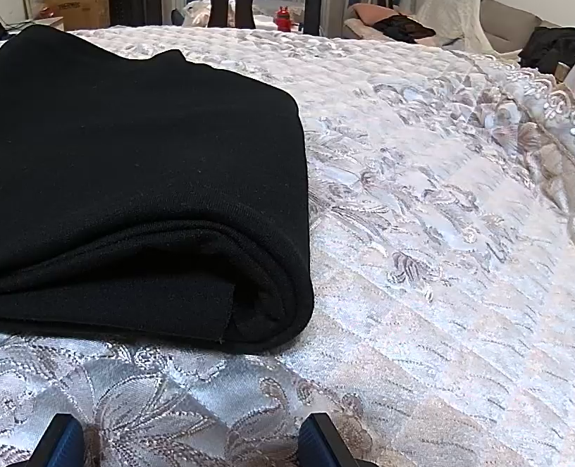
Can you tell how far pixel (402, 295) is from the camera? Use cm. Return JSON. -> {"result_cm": 18}
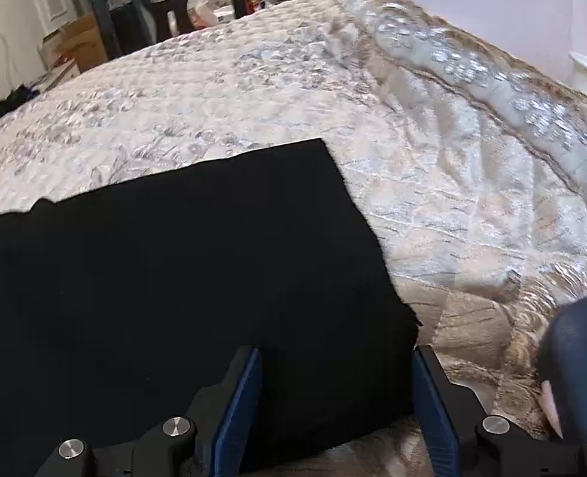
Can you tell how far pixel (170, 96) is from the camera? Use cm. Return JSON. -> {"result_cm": 33}
